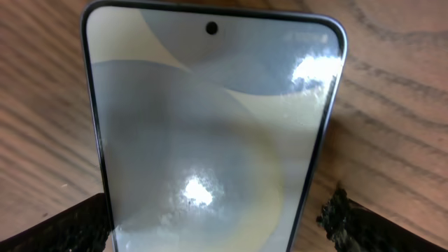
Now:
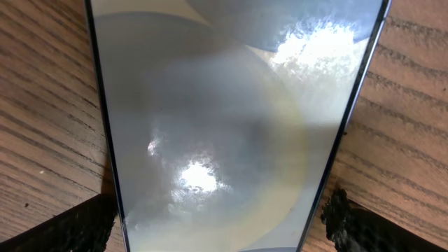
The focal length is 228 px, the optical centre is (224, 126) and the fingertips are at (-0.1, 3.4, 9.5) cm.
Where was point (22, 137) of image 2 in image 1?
[54, 153]
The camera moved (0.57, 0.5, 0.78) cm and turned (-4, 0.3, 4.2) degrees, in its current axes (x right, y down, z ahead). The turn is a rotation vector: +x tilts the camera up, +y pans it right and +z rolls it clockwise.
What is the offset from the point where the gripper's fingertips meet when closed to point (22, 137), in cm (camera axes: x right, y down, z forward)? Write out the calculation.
In image 1: (54, 153)
Lens distortion: small
Corrected for the turn = (54, 153) rotated by (4, -0.3, -4.2) degrees = (55, 149)
Disparity in x = 55 - 22 = 33 px
Pixels from centre = 55 - 224 = -169 px
Depth = (focal length * move right - pixels from centre * move ahead) / disparity = (228 * 0.57 - (-169) * 0.78) / 33 = (129.96 - (-131.82)) / 33 = 261.78 / 33 = 7.9 cm
Right of the camera = (x - centre x) * depth / focal length = (22 - 224) * 7.9 / 228 = -7.0 cm
Down from the camera = (y - centre y) * depth / focal length = (137 - 126) * 7.9 / 228 = 0.4 cm
Offset = (right, down, depth) - fingertips = (-7.0, 0.4, 7.9) - (-0.1, 3.4, 9.5) = (-6.9, -3.0, -1.6) cm
Would closing now pinch that exact spot? no
